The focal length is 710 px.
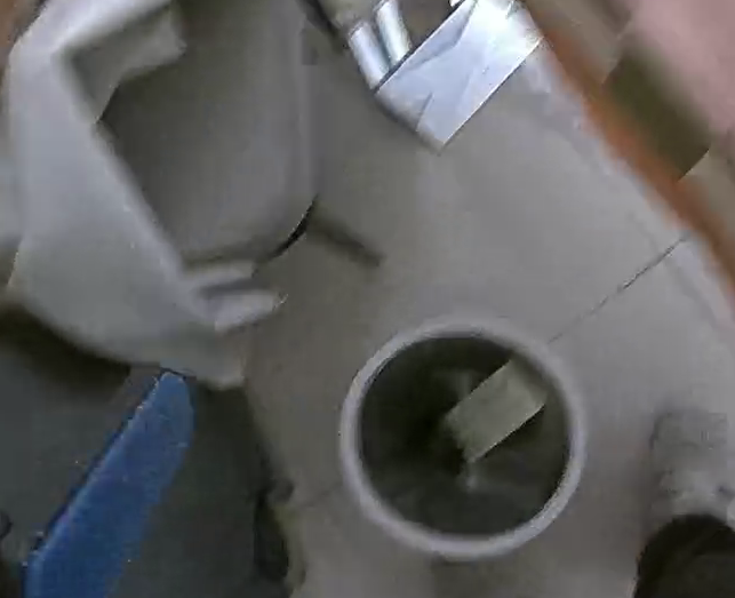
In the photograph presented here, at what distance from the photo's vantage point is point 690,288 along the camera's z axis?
0.88 meters

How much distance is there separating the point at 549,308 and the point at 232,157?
0.51 meters

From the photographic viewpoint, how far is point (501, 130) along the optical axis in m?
0.95

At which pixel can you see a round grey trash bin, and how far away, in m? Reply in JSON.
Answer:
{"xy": [464, 548], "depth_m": 0.674}

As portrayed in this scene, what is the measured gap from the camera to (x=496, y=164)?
3.114ft

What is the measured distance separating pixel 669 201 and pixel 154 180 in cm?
41.9

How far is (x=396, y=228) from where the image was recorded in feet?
3.20

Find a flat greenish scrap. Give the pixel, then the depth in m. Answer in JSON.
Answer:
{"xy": [495, 408], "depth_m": 0.839}

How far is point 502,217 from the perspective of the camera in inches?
37.13

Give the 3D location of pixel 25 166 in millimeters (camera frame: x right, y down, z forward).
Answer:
(-264, -88, 486)

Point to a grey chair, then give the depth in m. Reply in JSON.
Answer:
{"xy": [198, 120], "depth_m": 0.587}

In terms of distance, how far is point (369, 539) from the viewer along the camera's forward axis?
955mm

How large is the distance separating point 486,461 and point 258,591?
332 mm

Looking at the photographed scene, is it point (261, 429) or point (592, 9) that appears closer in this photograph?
point (592, 9)

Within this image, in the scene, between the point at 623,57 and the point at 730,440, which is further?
the point at 730,440

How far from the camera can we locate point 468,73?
3.094 feet

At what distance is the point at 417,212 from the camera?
970 mm

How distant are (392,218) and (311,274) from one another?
0.459ft

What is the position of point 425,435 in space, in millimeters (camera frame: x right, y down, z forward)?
(69, 171, 871)

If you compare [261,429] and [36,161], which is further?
[261,429]
